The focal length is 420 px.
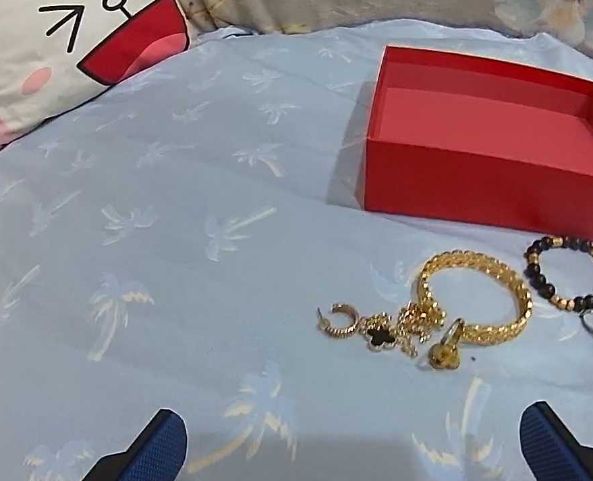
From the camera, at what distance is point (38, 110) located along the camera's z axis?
430mm

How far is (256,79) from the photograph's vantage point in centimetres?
44.5

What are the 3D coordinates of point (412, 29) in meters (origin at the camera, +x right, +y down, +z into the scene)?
(0.163, -0.326, 0.555)

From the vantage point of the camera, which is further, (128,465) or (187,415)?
(187,415)

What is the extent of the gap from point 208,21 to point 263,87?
1.041 ft

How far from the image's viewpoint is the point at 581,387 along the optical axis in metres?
0.14

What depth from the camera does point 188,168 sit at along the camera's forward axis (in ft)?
1.01

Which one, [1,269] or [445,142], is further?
[445,142]

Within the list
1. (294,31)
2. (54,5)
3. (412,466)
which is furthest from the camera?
(294,31)

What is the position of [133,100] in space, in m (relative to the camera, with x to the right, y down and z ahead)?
(-0.198, -0.171, 0.455)

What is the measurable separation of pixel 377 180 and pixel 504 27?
0.50m

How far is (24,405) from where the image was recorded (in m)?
0.16

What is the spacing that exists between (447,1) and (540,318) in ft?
1.80

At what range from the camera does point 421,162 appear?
220 mm

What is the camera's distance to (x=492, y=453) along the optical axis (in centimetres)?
13.1

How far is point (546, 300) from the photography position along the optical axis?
0.19 metres

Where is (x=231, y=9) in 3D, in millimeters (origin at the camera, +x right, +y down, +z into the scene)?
(-118, -384, 610)

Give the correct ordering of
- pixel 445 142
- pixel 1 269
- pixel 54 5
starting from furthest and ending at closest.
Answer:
pixel 54 5 → pixel 445 142 → pixel 1 269

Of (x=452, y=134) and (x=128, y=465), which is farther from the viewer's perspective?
(x=452, y=134)

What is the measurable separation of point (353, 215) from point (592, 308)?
0.15 m

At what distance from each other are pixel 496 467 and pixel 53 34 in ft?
1.94

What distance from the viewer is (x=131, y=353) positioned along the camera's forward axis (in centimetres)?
18.2

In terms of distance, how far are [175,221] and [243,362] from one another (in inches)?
4.64
